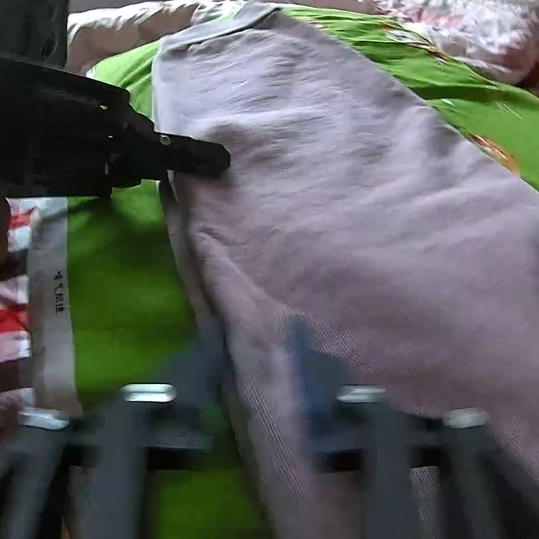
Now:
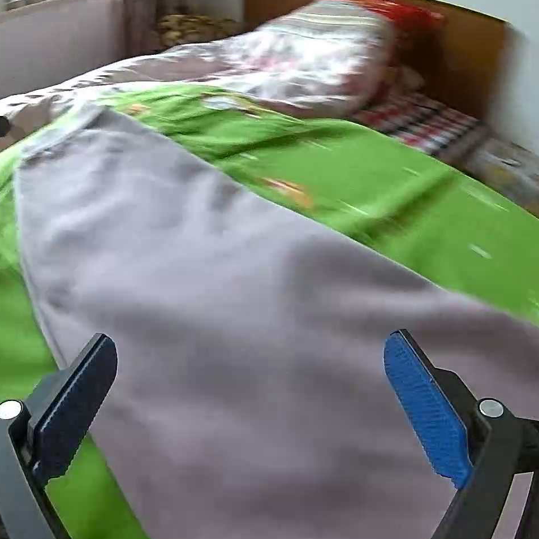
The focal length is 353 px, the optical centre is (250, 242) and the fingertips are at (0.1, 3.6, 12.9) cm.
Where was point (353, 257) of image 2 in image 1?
out of view
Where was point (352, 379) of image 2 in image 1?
out of view
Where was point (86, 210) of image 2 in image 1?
[254, 115]
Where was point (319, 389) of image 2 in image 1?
out of view
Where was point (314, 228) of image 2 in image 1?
out of view
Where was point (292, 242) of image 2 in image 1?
[529, 216]
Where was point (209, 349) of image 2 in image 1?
[432, 340]
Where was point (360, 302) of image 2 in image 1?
out of view
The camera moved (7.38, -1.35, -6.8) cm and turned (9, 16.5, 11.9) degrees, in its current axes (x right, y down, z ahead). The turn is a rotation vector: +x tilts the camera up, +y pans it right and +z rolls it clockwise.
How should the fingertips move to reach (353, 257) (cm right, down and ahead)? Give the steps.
In image 1: out of view, so can't triangulate
Estimated depth ≈ 24.5 cm
Right of the camera ≈ 7.4 cm
Down from the camera ≈ 1.0 cm
Offset = (right, down, depth) - fingertips = (7.4, 1.0, 24.5) - (0.1, 3.6, 12.9) = (7.3, -2.6, 11.6) cm
Between the fingers? no
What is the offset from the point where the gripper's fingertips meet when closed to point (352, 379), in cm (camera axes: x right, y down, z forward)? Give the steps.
In image 1: out of view, so can't triangulate
Estimated depth ≈ 18.5 cm
Right of the camera ≈ 5.8 cm
Down from the camera ≈ 7.8 cm
Offset = (right, down, depth) - fingertips = (5.8, 7.8, 18.5) - (0.1, 3.6, 12.9) = (5.7, 4.2, 5.6) cm
Between the fingers? no
